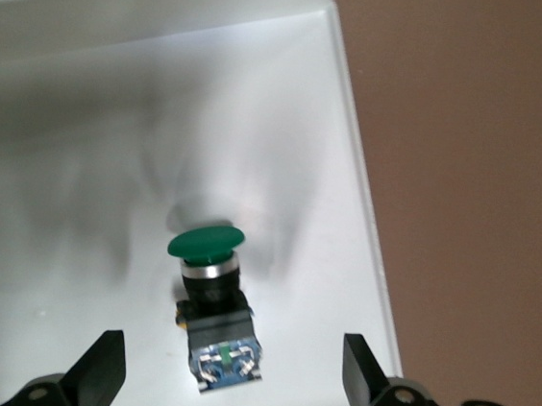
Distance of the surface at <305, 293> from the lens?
0.223 m.
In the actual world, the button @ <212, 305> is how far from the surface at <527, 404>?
0.297 m.
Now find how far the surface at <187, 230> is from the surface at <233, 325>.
0.058 m.
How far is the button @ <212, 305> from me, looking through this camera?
0.184 m.
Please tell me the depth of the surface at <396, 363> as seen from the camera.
0.259 m.
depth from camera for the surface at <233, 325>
0.184 m.
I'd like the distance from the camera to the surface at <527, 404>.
0.311 m.
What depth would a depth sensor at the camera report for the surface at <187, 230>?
0.207 m.
